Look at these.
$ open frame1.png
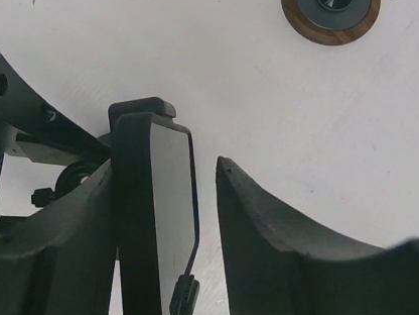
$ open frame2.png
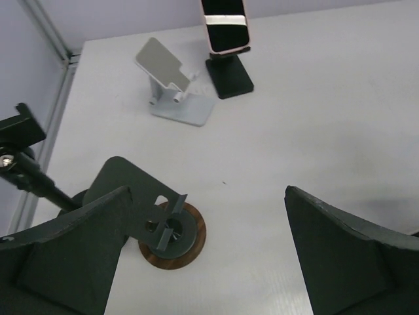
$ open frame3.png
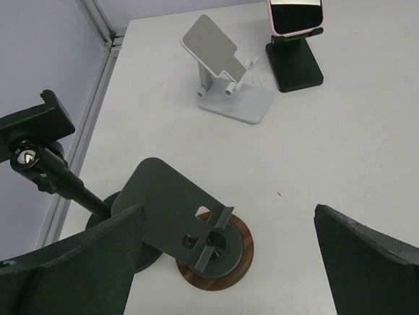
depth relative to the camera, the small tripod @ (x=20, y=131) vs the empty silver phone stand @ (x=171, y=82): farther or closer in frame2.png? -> Closer.
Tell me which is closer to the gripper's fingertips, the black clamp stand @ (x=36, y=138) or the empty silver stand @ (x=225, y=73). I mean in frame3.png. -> The black clamp stand.
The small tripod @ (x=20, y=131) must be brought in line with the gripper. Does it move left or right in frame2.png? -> Right.
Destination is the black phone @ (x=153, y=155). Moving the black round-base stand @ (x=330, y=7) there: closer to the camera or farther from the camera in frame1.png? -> Closer.
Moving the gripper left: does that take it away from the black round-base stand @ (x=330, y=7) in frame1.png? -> Yes.
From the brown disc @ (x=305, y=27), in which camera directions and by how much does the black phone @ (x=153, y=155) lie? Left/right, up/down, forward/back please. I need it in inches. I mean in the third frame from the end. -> Left 5.1 in, down 3.9 in and back 9.5 in.
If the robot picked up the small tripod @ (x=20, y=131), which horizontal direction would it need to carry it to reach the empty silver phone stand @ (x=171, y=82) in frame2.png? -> Right.
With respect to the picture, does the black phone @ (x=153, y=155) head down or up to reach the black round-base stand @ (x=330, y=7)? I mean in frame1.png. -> Up.
